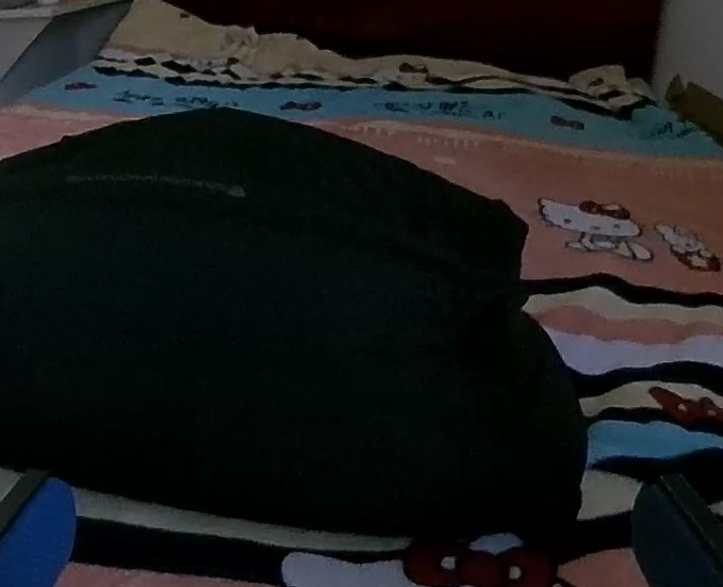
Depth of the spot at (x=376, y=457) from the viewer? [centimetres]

31.0 centimetres.

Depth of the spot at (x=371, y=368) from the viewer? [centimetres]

33.0 centimetres.

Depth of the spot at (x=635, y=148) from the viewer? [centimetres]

120.6 centimetres.

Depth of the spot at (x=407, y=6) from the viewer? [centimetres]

164.8 centimetres.

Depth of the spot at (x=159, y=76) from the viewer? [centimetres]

139.6 centimetres.

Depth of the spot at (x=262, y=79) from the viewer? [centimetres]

142.7 centimetres.

